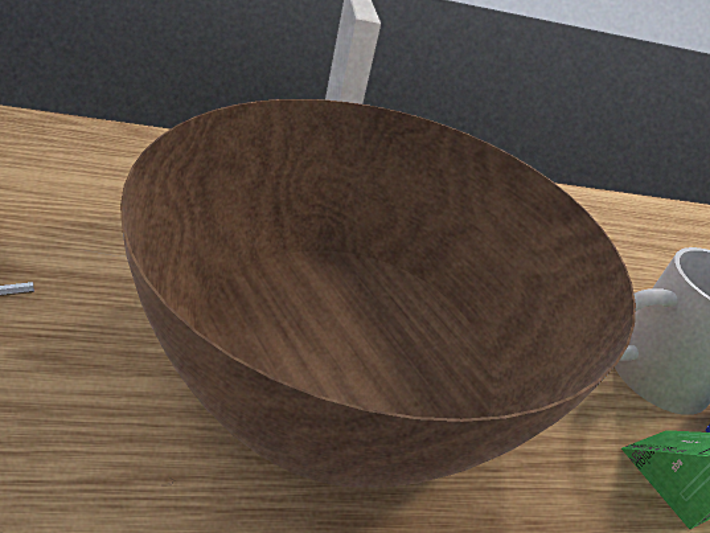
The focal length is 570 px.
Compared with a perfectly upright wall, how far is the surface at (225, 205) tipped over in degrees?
Roughly 22 degrees

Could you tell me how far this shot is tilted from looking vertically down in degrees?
Roughly 52 degrees

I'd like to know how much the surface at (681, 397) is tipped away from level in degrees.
Roughly 90 degrees

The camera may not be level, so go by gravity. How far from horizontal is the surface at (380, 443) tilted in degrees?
Roughly 79 degrees

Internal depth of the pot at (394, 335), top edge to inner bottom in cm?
Roughly 10.4 cm

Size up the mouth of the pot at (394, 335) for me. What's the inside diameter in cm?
Roughly 25.5 cm

